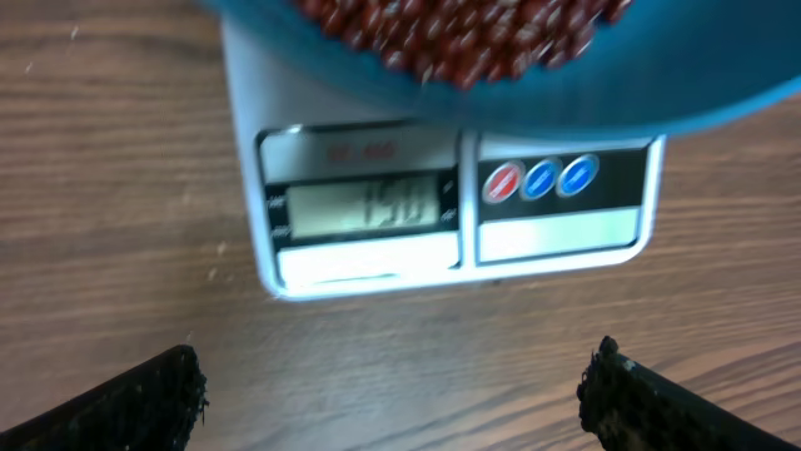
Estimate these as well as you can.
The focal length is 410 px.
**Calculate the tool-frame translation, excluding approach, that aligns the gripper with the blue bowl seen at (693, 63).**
6.3 cm right; 6.6 cm up

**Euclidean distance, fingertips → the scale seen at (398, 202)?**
6.5 cm

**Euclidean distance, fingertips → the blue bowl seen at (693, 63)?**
9.4 cm

